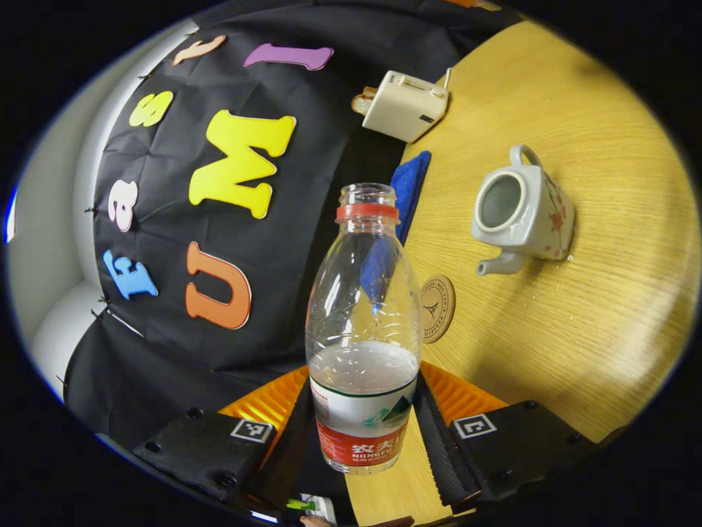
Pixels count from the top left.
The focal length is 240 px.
Query: Tell me how far into the scene the spot at pixel (333, 337) sits, measured from the camera. Give it in millimeters. Use a full sentence.
Result: Along the camera's viewing axis, the spot at pixel (333, 337) is 91 millimetres out.
Query: What's the z-distance of the spot at pixel (213, 269) from the camera? Give it in millimeters. Use a full sentence.
Result: The distance from the camera to the spot at pixel (213, 269) is 640 millimetres.
Query: distance camera the spot at pixel (281, 237)
Give it in millimeters. Use a full sentence.
Result: The picture puts the spot at pixel (281, 237) at a depth of 618 millimetres.
Query: hey which is further back, the spot at pixel (194, 244) or the spot at pixel (261, 408)
Use a full sentence.
Result: Looking at the spot at pixel (194, 244) and the spot at pixel (261, 408), the one further back is the spot at pixel (194, 244).
Query: What is the depth value of the spot at pixel (345, 285)? Give it in millimeters. Use a full sentence.
Result: The camera is separated from the spot at pixel (345, 285) by 93 millimetres.
Query: Please report the distance between the lens and the spot at pixel (257, 410). Give it in millimeters. Use a full sentence.
Result: In camera coordinates, the spot at pixel (257, 410) has a depth of 77 millimetres.
